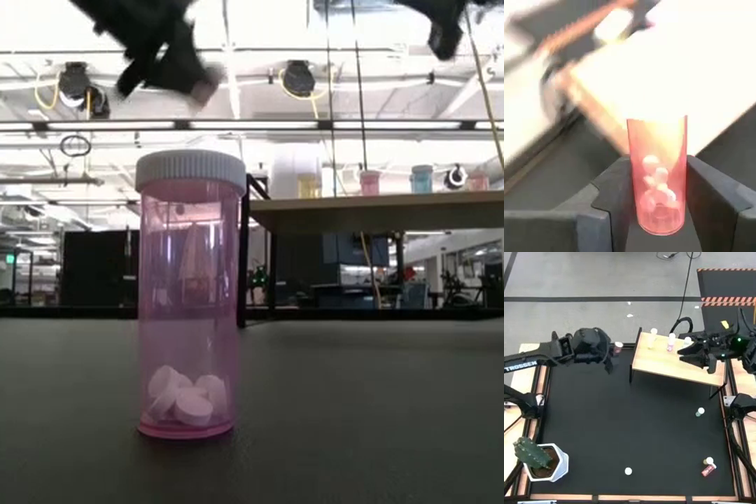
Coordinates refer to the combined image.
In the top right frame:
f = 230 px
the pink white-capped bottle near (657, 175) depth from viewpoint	9 centimetres
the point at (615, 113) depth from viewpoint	26 centimetres
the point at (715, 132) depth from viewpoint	26 centimetres
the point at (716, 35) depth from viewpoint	37 centimetres
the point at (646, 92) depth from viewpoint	28 centimetres
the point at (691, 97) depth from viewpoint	29 centimetres
